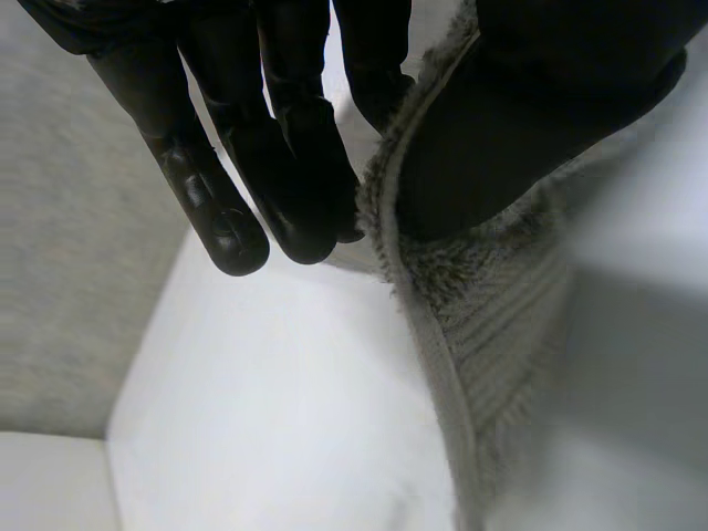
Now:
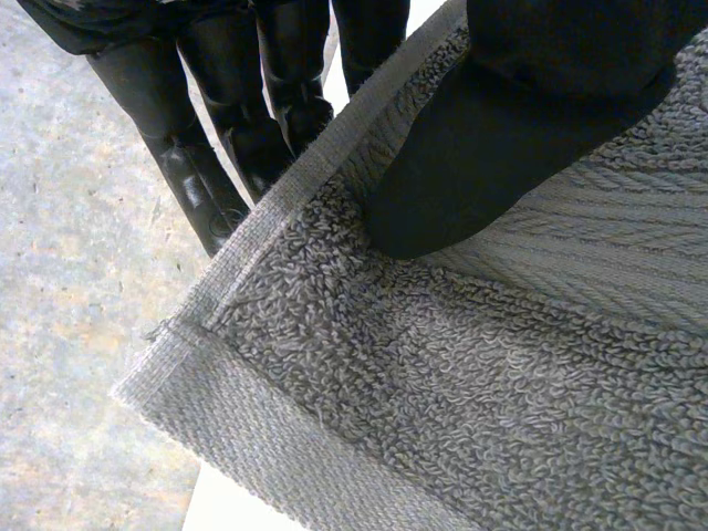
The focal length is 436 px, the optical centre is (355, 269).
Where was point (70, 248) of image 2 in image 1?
[32, 173]
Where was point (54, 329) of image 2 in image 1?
[16, 238]
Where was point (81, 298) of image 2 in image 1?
[40, 215]
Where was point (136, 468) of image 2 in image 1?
[80, 355]
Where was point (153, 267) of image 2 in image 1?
[104, 196]
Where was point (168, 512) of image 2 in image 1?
[104, 392]
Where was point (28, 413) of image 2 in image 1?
out of view
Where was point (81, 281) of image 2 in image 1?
[41, 201]
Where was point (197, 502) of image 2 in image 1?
[129, 385]
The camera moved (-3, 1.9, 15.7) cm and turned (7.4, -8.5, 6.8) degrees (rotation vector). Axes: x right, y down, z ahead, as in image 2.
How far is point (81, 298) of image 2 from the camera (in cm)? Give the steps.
Same point in image 1: (40, 215)
Lens distortion: small
Without the rotation = (40, 215) rotated by (-7.4, 8.5, -6.8) degrees = (129, 304)
Parallax in x = 129 − 81 = 48 px
Pixels from centre = 129 − 355 = -226 px
Depth = (focal length × move right − pixels from centre × move ahead) ÷ parallax = (436 × (-3) − (-226) × 15.7) ÷ 48 = (-1308 − (-3548.2)) ÷ 48 = 2240.2 ÷ 48 = 46.7 cm
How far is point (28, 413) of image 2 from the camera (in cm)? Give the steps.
Same point in image 1: out of view, so can't triangulate
Depth ≈ 45.7 cm
